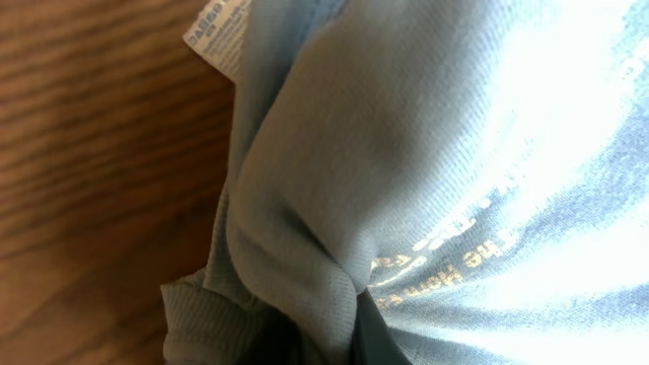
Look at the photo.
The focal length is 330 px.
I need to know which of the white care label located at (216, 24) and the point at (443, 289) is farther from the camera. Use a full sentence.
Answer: Of the white care label located at (216, 24) and the point at (443, 289), the camera is farther from the point at (443, 289).
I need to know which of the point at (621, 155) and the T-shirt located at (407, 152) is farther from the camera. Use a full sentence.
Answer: Of the point at (621, 155) and the T-shirt located at (407, 152), the camera is farther from the point at (621, 155).
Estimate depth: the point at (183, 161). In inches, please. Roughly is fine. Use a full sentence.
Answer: The estimated depth of the point at (183, 161) from the camera is 4 in.
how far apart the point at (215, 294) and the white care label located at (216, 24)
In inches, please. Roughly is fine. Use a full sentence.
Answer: The distance from the point at (215, 294) to the white care label located at (216, 24) is 3 in.
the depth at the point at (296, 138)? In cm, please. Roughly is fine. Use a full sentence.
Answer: Relative to the camera, the point at (296, 138) sits at a depth of 8 cm.
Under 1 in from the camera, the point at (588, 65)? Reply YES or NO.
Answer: NO
